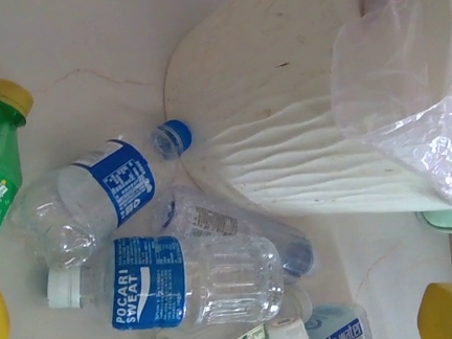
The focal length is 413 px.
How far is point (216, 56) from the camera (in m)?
0.326
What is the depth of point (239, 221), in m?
0.347
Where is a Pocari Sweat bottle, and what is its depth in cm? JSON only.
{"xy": [183, 280], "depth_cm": 27.2}
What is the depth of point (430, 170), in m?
0.209
